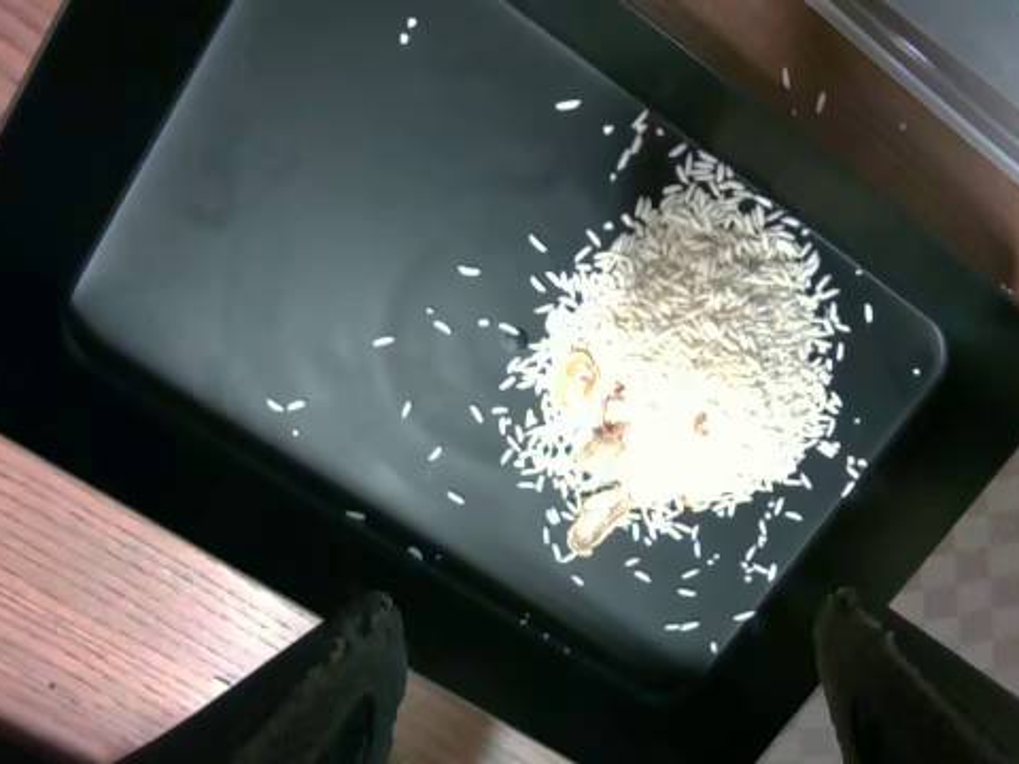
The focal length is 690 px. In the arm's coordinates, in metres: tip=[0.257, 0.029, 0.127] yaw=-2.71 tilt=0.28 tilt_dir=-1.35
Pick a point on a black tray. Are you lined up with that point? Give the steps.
Black tray: at (187, 336)
Going straight down, the gripper lands at: (579, 413)
Offset right in the picture ≈ -0.126 m
Offset up in the picture ≈ 0.024 m
Picture right, in the arm's axes = (cos(yaw), sin(yaw)) = (cos(-2.71), sin(-2.71)) = (-0.908, -0.418)
Picture up, in the arm's axes = (-sin(yaw), cos(yaw)) = (0.418, -0.908)
Move = offset right × picture right + offset up × picture up = -0.126 × (-0.908, -0.418) + 0.024 × (0.418, -0.908) = (0.124, 0.031) m
Goal = tip + move = (0.257, 0.029) + (0.124, 0.031) = (0.381, 0.060) m
Length of the move = √(0.124² + 0.031²) = 0.128 m
Lined up (within 0.02 m)? 0.128 ≥ 0.02, so no
